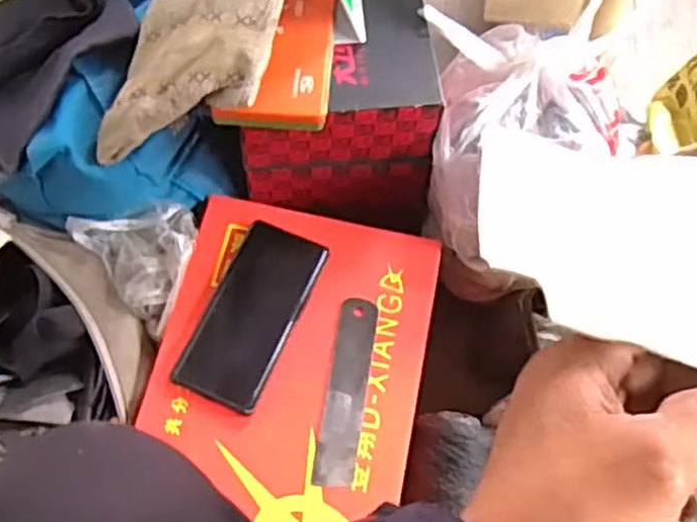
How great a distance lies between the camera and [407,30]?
0.650 m

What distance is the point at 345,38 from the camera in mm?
633

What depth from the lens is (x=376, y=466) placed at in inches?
23.97

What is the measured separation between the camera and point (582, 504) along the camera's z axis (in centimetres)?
25.7

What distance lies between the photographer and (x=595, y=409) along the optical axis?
0.914 feet

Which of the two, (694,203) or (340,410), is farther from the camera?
(340,410)

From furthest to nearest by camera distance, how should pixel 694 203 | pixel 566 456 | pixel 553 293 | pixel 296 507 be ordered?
pixel 296 507
pixel 694 203
pixel 553 293
pixel 566 456

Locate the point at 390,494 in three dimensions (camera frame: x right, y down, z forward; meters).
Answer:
(0.032, 0.182, 0.601)

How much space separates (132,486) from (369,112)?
0.400 metres

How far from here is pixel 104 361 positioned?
2.025 ft

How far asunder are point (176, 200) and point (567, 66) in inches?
14.20

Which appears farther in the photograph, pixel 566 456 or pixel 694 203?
pixel 694 203

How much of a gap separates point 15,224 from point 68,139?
0.102m

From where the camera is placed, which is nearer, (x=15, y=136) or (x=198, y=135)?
(x=15, y=136)

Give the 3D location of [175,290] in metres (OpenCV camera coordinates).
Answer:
(-0.148, 0.025, 0.647)

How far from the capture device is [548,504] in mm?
259

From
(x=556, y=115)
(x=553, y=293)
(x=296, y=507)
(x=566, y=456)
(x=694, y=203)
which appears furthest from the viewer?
(x=556, y=115)

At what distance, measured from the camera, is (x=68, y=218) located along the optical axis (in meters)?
0.642

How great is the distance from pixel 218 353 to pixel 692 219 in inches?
21.25

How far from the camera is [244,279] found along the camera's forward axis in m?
0.806

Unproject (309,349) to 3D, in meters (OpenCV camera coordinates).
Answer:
(-0.033, 0.074, 0.643)

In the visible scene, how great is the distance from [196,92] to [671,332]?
38.5 cm

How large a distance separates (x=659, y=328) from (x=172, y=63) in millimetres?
404
